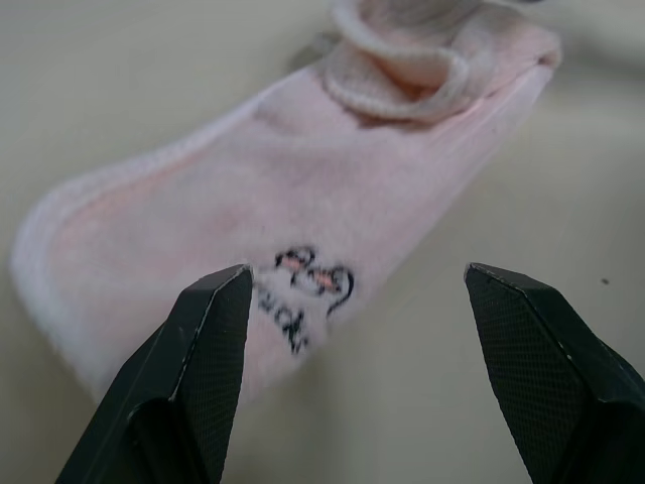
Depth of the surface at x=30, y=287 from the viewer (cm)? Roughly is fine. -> about 12 centimetres
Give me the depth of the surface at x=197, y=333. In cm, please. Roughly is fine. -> about 7 centimetres
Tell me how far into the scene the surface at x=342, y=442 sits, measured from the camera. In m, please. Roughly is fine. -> about 0.11 metres
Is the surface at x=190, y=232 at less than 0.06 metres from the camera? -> no
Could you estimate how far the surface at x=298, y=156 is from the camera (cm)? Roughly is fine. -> about 18 centimetres
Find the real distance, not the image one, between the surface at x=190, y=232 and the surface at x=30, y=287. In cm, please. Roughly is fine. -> about 5 centimetres
